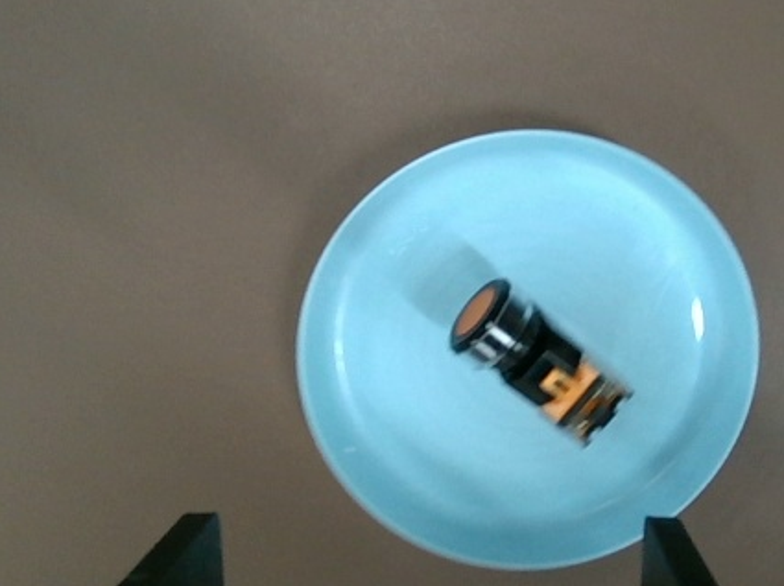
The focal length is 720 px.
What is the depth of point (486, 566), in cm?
33.1
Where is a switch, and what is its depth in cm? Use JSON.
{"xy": [537, 362], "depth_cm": 27.3}
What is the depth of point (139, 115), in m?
0.286
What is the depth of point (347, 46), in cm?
28.1
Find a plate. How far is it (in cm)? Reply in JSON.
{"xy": [414, 443], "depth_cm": 31.1}
